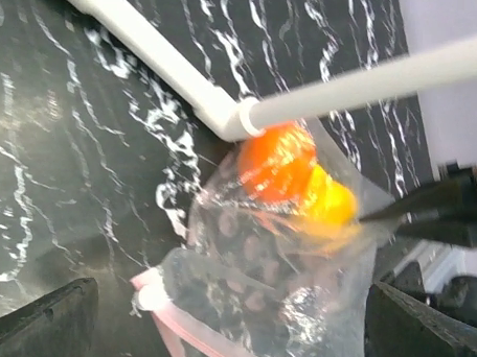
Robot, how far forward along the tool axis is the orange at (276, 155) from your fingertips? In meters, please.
about 0.245 m
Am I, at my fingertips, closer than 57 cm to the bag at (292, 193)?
yes
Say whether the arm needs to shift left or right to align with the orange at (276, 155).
right
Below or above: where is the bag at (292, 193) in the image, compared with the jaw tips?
above
